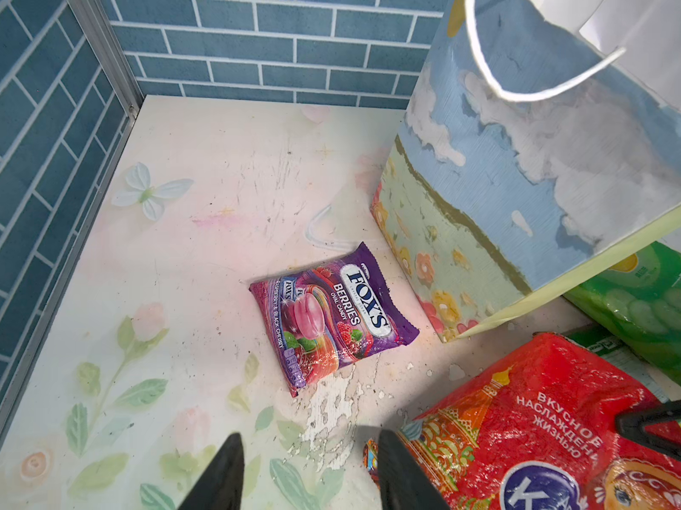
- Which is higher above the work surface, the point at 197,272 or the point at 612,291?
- the point at 612,291
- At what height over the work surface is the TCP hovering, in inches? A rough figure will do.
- ~9 in
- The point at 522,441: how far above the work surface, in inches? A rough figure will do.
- ~3 in
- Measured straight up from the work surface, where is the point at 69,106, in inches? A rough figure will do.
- ~2 in
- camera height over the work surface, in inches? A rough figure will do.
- ~14 in
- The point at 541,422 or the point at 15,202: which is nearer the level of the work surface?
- the point at 15,202
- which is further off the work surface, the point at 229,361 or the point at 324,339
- the point at 324,339
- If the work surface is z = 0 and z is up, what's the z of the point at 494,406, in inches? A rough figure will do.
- ~3 in
